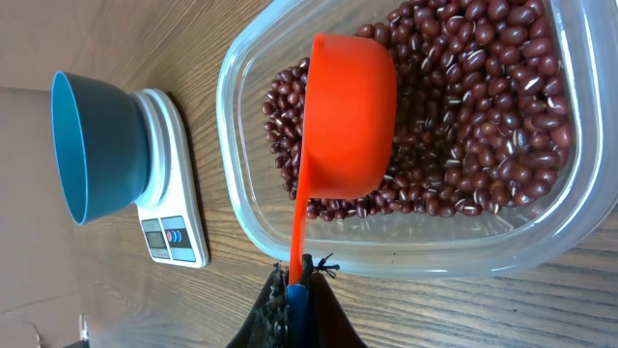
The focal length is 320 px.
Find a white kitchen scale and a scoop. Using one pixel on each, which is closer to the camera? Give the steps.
White kitchen scale: at (168, 212), depth: about 36.8 cm
Scoop: at (351, 97), depth: about 10.4 cm
Compare the depths: 10.4 < 36.8
Closer: scoop
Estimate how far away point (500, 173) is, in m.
0.12
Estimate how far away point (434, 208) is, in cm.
13.7
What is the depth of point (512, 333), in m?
0.15
